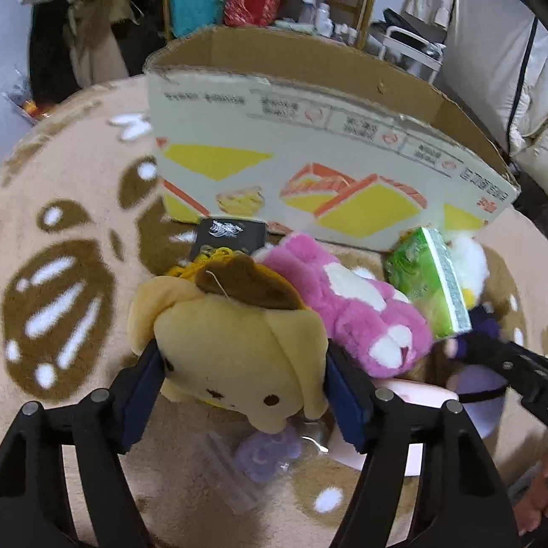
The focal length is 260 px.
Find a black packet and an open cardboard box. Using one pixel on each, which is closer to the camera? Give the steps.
Black packet: at (231, 236), depth ≈ 16.0 cm
Open cardboard box: at (330, 169), depth ≈ 12.2 cm
Compare the depths: 12.2 < 16.0
Closer: open cardboard box
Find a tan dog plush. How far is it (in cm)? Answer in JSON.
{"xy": [241, 350], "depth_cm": 8.9}
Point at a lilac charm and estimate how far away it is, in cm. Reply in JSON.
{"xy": [267, 460], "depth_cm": 11.7}
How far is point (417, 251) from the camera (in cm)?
14.4
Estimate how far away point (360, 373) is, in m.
0.084
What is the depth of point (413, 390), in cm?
10.0
